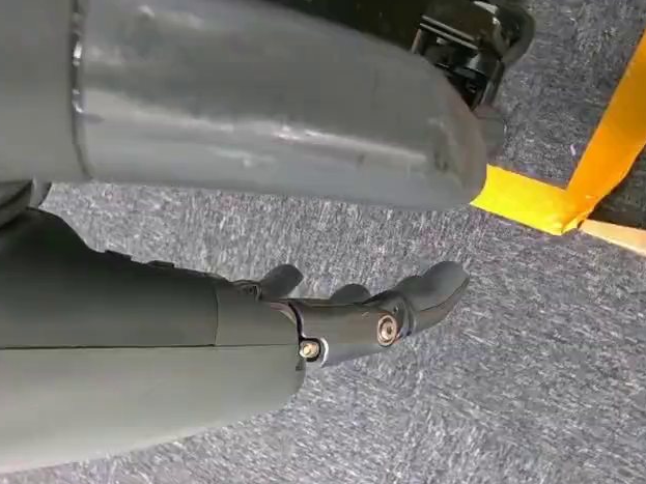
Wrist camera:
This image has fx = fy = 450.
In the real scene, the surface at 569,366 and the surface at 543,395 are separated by 2.2 inches, point to point.
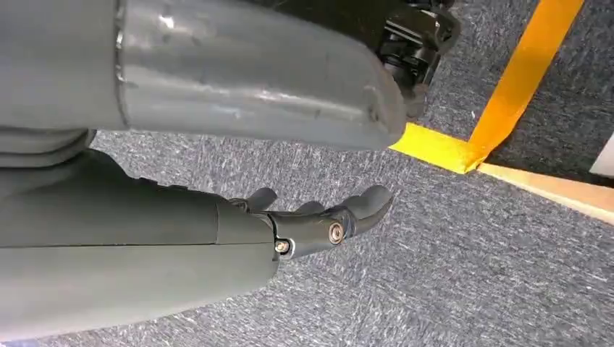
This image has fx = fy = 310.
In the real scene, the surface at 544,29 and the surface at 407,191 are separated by 14.2 inches, point to point.
